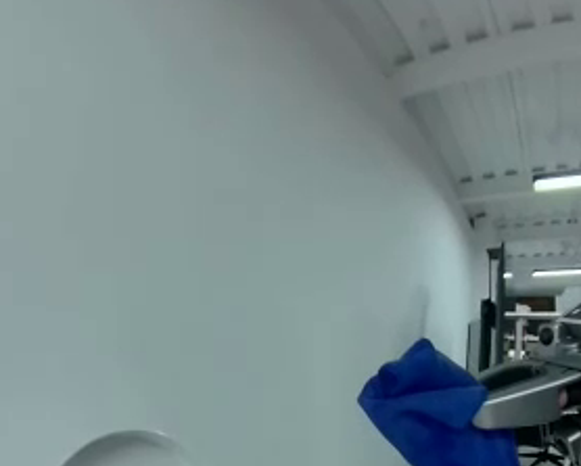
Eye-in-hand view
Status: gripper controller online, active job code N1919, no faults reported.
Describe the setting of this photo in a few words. Indoors, beside a plain white wall
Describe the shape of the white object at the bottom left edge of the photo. Its visible edge is rounded, like part of a circle.
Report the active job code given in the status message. N1919
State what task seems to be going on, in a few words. Holding or moving a blue cloth
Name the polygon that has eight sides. An octagon
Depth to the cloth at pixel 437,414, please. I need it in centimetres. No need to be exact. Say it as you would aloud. twenty centimetres
